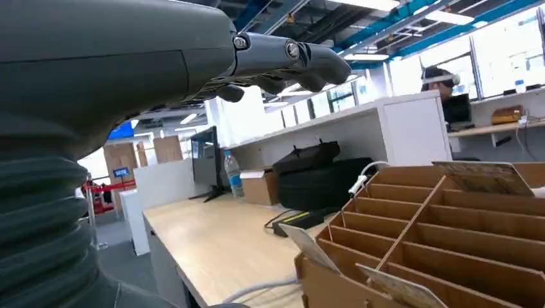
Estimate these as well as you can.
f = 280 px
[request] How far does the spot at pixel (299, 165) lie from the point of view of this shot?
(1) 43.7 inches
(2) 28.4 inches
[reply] (2) 28.4 inches
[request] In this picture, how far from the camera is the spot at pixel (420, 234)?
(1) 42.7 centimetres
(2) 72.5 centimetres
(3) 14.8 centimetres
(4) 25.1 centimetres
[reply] (4) 25.1 centimetres
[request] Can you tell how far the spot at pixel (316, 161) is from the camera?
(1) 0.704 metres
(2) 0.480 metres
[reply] (1) 0.704 metres
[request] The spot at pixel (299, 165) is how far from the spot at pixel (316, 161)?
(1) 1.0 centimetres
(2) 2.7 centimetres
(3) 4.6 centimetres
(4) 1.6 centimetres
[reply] (3) 4.6 centimetres
